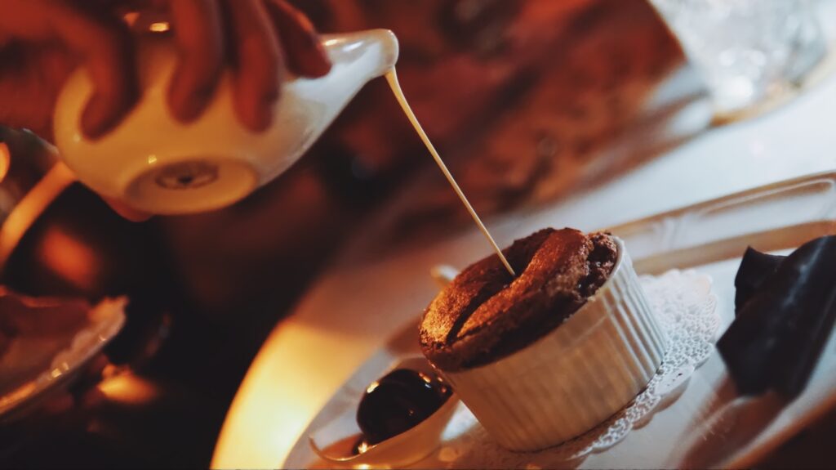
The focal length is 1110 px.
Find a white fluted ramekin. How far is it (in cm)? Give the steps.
Location: (570, 369)
Edge pixels: (485, 427), (652, 312)
Apparent size = sqrt((652 - 485)**2 + (427 - 312)**2) = 203 px
True size ~ 7.9 cm
Depth = focal length * true size / apparent size = 1110 * 7.9 / 203 = 43.2 cm
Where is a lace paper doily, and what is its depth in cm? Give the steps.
Location: (669, 383)
Edge pixels: (420, 463), (717, 313)
Apparent size = sqrt((717 - 420)**2 + (463 - 313)**2) = 333 px
True size ~ 13.4 cm
Depth = focal length * true size / apparent size = 1110 * 13.4 / 333 = 44.7 cm
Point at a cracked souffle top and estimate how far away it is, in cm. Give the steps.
Location: (514, 302)
Edge pixels: (424, 351), (613, 240)
Apparent size = sqrt((613 - 424)**2 + (351 - 240)**2) = 219 px
True size ~ 8.6 cm
Depth = focal length * true size / apparent size = 1110 * 8.6 / 219 = 43.6 cm
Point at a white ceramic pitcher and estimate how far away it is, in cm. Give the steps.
Location: (214, 137)
Edge pixels: (71, 167), (394, 62)
Apparent size = sqrt((394 - 71)**2 + (167 - 62)**2) = 340 px
True size ~ 12.2 cm
Depth = focal length * true size / apparent size = 1110 * 12.2 / 340 = 39.8 cm
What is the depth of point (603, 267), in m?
0.443
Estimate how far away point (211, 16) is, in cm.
37.5
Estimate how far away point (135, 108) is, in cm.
38.0
